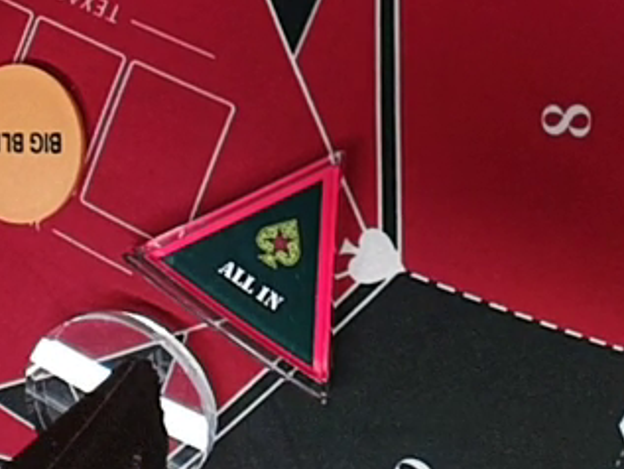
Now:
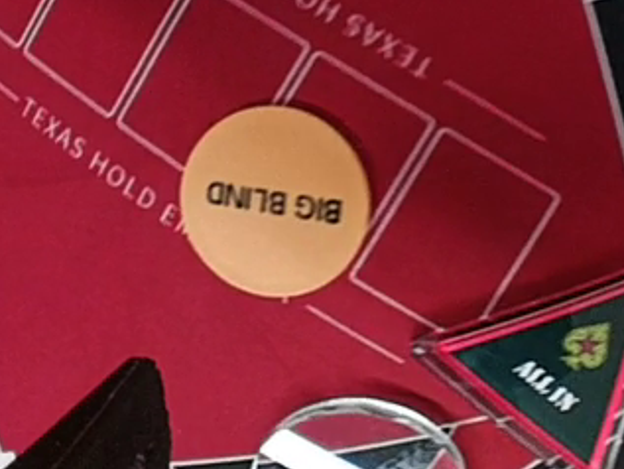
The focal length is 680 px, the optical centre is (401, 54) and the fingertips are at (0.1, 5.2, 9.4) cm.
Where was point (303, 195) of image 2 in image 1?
[34, 133]
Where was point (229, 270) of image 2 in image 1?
out of view
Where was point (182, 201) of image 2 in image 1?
out of view
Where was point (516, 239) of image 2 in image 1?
[205, 149]
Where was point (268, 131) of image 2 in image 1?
[6, 84]
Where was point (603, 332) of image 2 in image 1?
[292, 228]
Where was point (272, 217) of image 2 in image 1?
[16, 155]
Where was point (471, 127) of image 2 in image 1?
[155, 56]
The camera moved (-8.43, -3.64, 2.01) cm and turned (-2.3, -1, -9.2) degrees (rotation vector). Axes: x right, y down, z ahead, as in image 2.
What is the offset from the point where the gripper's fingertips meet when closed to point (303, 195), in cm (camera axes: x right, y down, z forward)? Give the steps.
Same point in image 1: (34, 133)
Lens distortion: too large to triangulate
Estimated depth ≈ 16.6 cm
Right of the camera = (x − centre x) × depth ÷ focal length = (303 − 401) × 16.6 ÷ 680 = -2.4 cm
Down from the camera = (y − centre y) × depth ÷ focal length = (195 − 54) × 16.6 ÷ 680 = 3.4 cm
From the fingertips = (right, down, depth) − fingertips = (-2.4, 3.4, 16.6) − (0.1, 5.2, 9.4) = (-2.5, -1.8, 7.2) cm
Between the fingers? no
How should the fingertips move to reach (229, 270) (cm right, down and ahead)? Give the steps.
Same point in image 1: out of view, so can't triangulate
Estimated depth ≈ 16.4 cm
Right of the camera ≈ -4.4 cm
Down from the camera ≈ 5.5 cm
From the fingertips = (right, down, depth) − fingertips = (-4.4, 5.5, 16.4) − (0.1, 5.2, 9.4) = (-4.5, 0.3, 7.0) cm
Between the fingers? no
